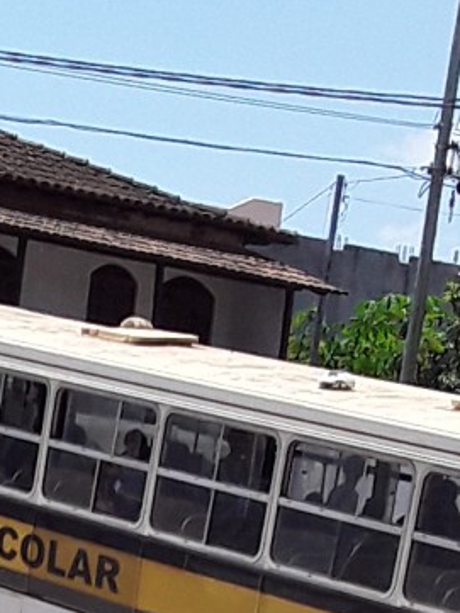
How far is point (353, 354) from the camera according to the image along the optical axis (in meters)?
39.4

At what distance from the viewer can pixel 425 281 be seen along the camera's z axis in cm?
2397

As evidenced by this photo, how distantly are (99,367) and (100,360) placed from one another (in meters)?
0.06

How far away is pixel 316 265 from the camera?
4900 cm

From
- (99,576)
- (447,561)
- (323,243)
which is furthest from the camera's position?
(323,243)

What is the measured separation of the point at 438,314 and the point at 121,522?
85.5 feet

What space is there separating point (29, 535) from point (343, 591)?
10.8 feet

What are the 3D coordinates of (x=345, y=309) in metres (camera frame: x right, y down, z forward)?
(2.93, 0.08, 49.97)

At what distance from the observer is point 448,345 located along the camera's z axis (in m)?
38.8

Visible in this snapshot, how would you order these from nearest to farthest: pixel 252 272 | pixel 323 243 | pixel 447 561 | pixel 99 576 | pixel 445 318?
pixel 447 561
pixel 99 576
pixel 252 272
pixel 445 318
pixel 323 243

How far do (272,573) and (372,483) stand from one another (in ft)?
3.23

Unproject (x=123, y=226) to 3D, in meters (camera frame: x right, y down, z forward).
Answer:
(-1.78, -1.32, 33.02)

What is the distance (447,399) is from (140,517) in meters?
2.35

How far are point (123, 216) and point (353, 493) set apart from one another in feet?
68.6

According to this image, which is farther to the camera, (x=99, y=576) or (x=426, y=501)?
(x=99, y=576)

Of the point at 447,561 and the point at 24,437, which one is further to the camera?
the point at 24,437

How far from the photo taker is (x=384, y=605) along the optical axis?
12.0 meters

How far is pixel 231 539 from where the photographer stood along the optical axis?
13.2 m

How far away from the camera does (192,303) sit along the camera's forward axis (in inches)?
1317

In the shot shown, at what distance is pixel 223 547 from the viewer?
1322 centimetres

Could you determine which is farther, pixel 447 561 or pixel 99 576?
pixel 99 576

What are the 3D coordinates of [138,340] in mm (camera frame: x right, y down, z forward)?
(-714, 266, 15386)

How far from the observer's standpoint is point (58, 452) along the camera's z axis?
1468 centimetres
